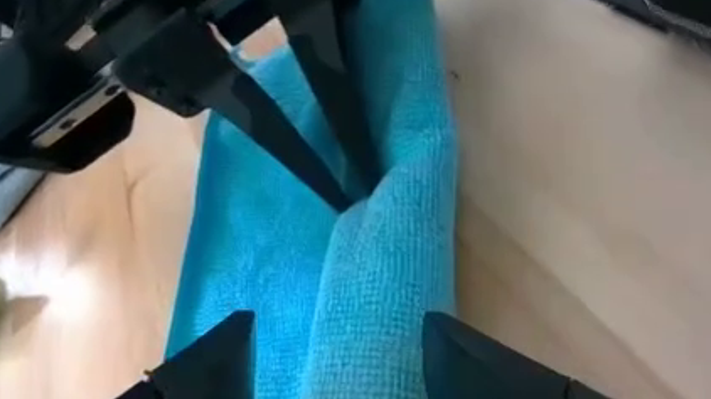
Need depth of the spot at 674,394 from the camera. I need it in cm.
11 cm
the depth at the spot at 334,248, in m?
0.15 m
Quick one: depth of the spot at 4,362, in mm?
240 mm
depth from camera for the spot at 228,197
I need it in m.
0.20 m
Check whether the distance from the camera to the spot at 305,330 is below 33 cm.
Yes
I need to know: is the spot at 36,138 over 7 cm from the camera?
Yes
